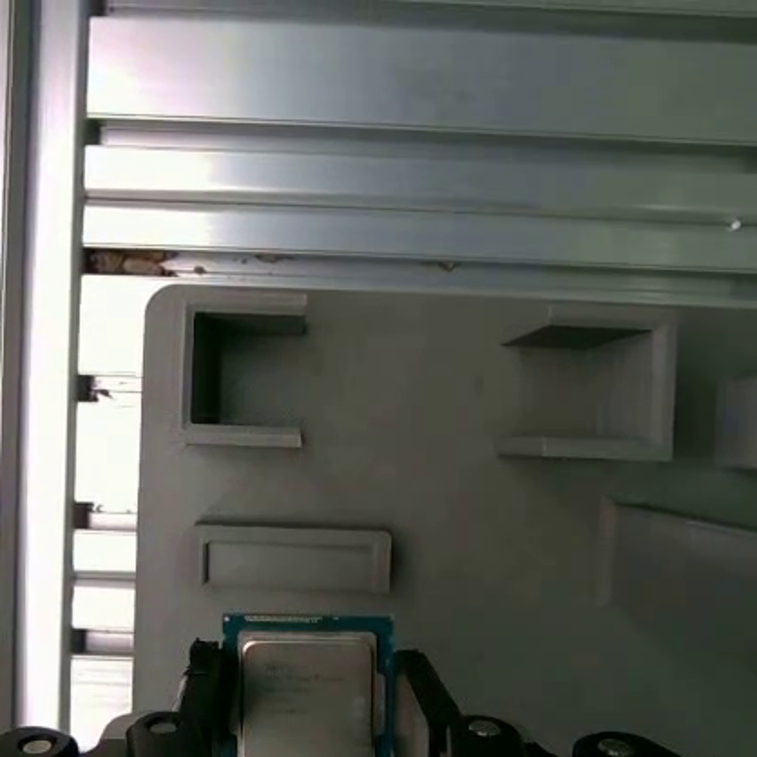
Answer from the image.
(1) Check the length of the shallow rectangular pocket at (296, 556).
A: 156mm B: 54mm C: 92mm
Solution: B
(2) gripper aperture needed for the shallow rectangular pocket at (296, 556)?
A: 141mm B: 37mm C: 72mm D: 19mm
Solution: D
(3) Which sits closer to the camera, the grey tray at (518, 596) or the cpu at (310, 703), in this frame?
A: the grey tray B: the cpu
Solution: B
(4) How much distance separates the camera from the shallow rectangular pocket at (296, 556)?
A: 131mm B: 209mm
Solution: B
